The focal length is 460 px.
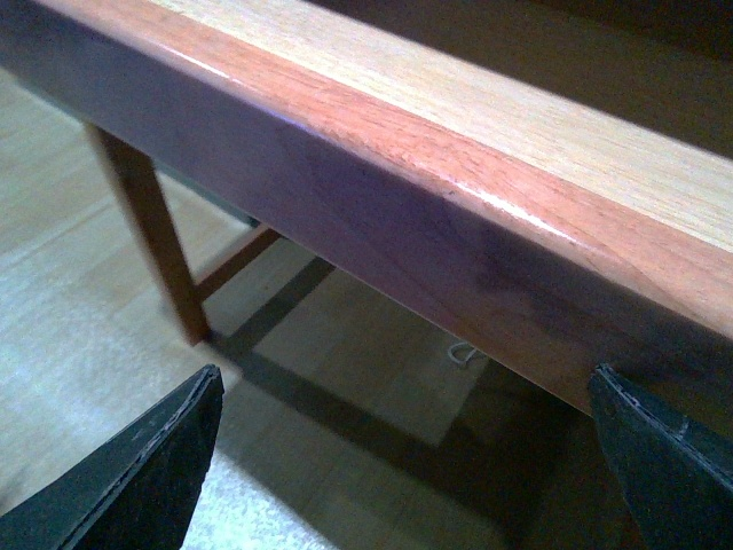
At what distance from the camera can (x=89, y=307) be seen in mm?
850

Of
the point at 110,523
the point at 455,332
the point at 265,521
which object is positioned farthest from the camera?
the point at 265,521

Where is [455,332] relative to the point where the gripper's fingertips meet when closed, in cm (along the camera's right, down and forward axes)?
(1.7, -0.8, 2.7)

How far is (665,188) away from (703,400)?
69 millimetres

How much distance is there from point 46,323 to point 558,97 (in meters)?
0.94

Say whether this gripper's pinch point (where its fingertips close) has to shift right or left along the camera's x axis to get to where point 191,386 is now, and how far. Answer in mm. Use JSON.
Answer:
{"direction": "left", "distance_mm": 42}

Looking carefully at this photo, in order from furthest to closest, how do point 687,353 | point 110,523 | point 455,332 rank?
point 455,332 → point 687,353 → point 110,523

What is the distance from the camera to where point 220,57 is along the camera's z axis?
0.12 m

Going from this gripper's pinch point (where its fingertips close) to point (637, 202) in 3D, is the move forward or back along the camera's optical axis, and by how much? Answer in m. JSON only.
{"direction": "forward", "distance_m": 0.026}

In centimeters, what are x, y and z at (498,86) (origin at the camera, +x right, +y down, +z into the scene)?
(4.7, -7.0, 16.3)

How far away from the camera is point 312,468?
2.470 feet

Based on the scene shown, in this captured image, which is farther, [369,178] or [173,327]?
[173,327]

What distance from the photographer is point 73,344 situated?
81.0 cm

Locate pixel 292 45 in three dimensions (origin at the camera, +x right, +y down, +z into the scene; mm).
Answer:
(-26, -84, 162)

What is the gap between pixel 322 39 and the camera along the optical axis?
171mm

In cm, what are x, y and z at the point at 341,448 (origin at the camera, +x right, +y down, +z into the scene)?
(-4.2, 28.6, 77.5)

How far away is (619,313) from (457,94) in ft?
0.32

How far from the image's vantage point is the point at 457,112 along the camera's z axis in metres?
0.15

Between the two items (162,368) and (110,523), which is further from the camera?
(162,368)

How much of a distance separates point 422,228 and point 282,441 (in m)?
0.74

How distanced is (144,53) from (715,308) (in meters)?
0.15

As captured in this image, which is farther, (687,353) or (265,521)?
(265,521)

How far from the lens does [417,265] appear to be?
4.61 inches

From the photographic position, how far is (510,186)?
0.10 metres

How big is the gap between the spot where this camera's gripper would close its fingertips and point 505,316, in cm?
3.1

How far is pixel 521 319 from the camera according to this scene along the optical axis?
0.352ft
